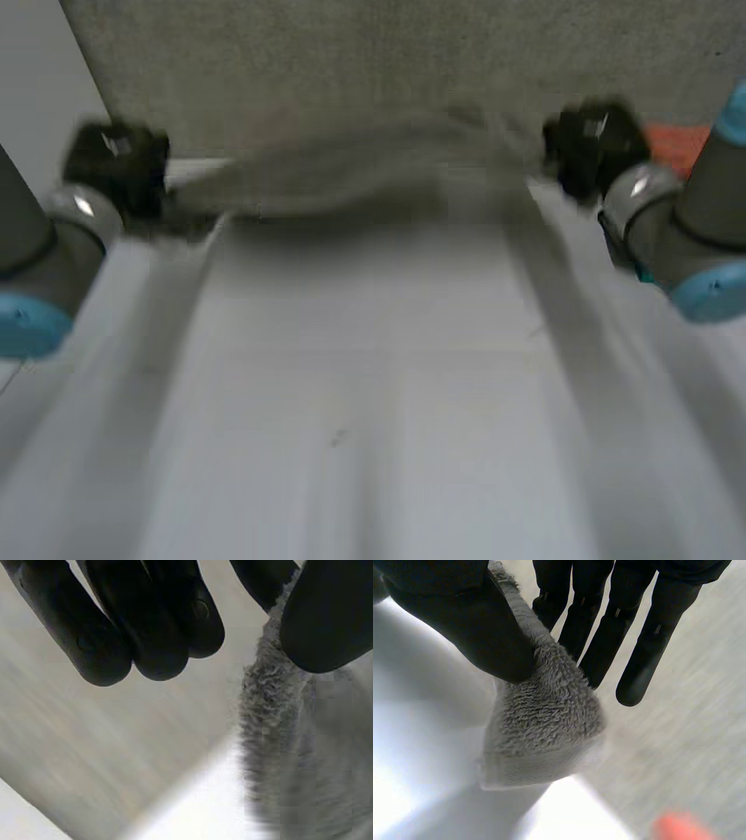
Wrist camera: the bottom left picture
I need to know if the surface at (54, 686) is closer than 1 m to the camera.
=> Yes.
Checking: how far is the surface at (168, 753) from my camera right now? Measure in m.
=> 0.643
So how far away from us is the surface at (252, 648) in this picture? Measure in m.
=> 0.618
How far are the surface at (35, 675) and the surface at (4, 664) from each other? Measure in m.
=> 0.041
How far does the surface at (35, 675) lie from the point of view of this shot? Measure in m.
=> 0.598
